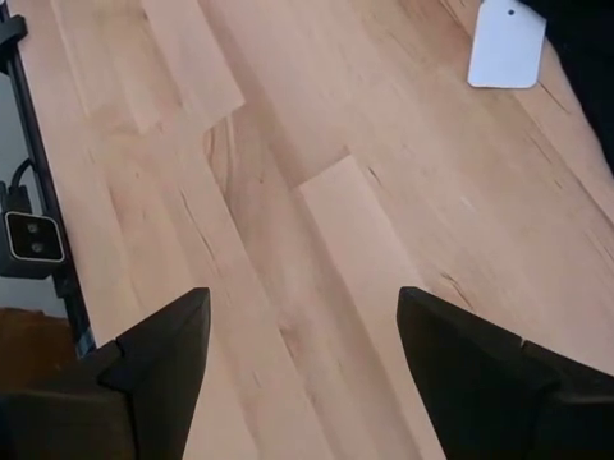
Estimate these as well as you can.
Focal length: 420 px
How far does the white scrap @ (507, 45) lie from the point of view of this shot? 24.8 centimeters
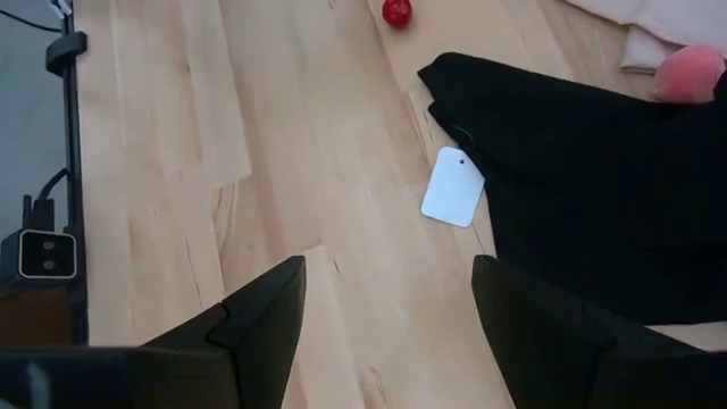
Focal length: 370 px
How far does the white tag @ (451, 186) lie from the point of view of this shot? 25.9 centimeters
